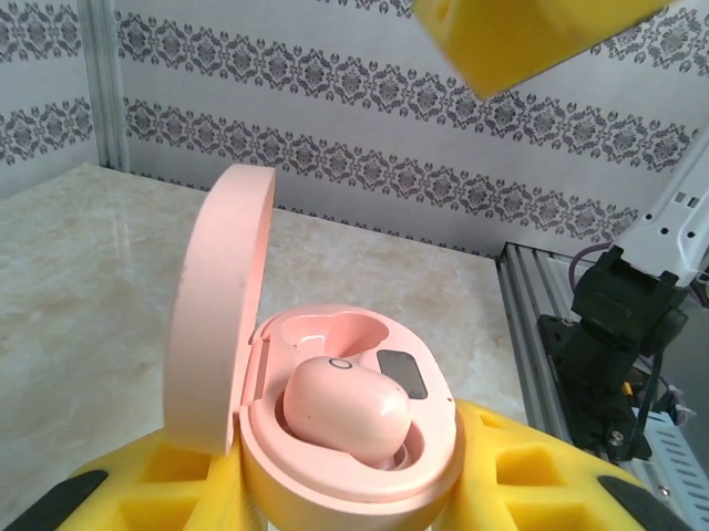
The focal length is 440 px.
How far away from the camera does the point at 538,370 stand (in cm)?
48.4

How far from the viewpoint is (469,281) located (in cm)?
61.9

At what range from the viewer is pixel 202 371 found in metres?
0.059

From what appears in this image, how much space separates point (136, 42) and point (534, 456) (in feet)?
2.748

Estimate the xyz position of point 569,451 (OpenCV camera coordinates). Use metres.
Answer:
(0.035, 0.029, 0.067)

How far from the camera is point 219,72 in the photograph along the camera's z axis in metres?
0.703

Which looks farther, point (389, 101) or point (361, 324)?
point (389, 101)

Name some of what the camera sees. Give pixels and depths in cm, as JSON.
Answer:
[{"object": "pink case", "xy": [366, 491], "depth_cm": 6.1}]

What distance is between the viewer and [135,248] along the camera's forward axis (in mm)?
552

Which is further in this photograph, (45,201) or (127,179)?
(127,179)

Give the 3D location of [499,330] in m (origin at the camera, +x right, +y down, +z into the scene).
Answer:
(0.186, 0.075, 0.533)

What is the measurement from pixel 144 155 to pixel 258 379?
841 mm

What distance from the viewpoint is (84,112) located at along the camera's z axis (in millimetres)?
726

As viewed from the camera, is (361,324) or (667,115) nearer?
(361,324)

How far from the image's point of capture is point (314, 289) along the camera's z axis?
541 mm

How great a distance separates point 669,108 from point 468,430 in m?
0.733

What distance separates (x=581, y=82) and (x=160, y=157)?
27.73 inches

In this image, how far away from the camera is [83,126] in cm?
73.4
